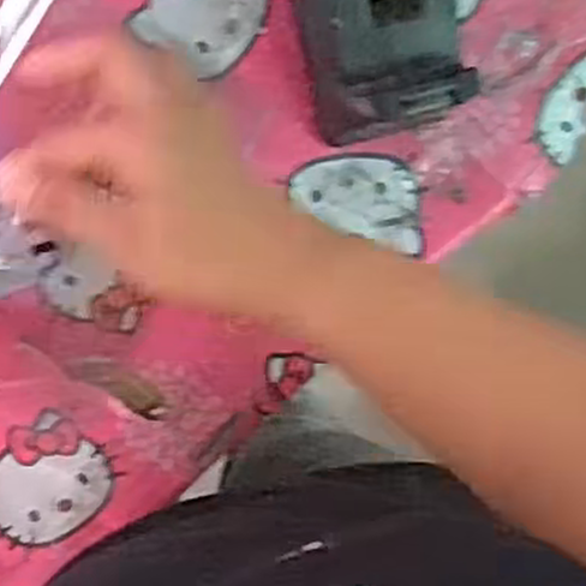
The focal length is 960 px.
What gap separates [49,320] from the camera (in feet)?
1.841

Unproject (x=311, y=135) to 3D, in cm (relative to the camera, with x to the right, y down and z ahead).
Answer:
(0.9, -9.3, 57.4)

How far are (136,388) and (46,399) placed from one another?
0.182 ft

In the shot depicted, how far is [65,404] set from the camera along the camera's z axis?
0.568 m

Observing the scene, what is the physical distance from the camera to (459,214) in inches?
23.30

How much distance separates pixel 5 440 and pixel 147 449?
87 millimetres

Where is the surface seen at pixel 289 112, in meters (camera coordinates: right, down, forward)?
(-0.003, -0.107, 0.572)

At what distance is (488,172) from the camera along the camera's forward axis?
598 millimetres

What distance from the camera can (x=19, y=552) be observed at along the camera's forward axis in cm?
57.1

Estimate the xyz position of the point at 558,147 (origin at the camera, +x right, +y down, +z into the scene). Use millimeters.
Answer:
(156, -87, 604)

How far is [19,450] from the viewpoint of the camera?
56.4 centimetres

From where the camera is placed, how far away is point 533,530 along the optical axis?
0.347m

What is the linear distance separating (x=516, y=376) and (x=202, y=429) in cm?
26.5

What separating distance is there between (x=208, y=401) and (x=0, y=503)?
0.143 metres

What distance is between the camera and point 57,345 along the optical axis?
0.564m

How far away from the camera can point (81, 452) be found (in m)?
0.571
